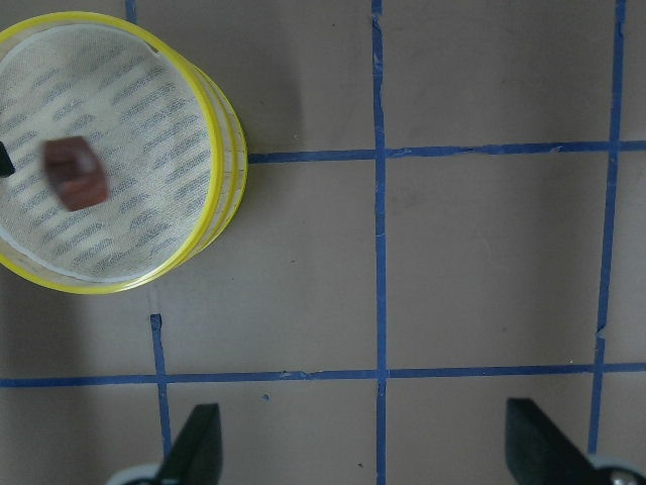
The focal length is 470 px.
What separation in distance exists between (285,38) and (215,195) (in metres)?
0.20

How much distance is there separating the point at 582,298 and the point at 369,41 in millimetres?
343

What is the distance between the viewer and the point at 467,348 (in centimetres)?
50.6

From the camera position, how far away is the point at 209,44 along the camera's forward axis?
1.512ft

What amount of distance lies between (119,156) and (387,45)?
0.888 feet

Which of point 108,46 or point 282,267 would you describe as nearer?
point 108,46

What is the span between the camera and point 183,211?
0.42 meters

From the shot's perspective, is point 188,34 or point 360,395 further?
point 360,395

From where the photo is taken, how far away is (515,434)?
0.14 m

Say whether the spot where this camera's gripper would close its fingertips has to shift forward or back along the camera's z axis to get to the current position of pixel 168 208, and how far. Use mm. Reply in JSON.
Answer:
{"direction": "forward", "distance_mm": 259}

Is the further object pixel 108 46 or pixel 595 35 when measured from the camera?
pixel 595 35

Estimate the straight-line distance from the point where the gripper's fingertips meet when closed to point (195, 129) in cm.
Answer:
30.9

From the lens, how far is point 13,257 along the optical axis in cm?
39.8

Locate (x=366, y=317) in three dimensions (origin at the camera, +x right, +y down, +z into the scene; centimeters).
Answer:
(4.5, 8.1, 50.3)

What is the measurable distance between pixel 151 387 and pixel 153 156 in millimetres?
264

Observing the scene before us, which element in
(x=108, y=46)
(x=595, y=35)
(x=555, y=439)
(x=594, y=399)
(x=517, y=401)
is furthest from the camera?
(x=594, y=399)

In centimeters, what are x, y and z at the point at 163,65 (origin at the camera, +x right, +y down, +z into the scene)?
(-13.2, -14.4, 38.2)

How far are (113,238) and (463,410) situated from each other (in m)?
0.40

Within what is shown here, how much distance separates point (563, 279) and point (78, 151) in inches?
19.10

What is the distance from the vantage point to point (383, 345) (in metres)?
0.51

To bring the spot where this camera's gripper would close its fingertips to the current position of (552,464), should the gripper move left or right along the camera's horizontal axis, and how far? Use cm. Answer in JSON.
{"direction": "right", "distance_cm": 4.5}

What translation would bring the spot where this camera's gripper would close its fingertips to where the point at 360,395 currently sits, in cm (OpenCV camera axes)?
(2.8, 11.1, 35.7)

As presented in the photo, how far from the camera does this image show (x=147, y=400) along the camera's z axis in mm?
523

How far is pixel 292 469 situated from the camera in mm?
533

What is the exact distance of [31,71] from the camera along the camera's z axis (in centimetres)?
38.2

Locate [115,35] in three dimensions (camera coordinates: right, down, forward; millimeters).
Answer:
(-168, -165, 374)

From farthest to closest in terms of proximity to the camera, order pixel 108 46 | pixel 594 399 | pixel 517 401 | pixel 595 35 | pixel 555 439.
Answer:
pixel 594 399 > pixel 595 35 > pixel 108 46 > pixel 517 401 > pixel 555 439
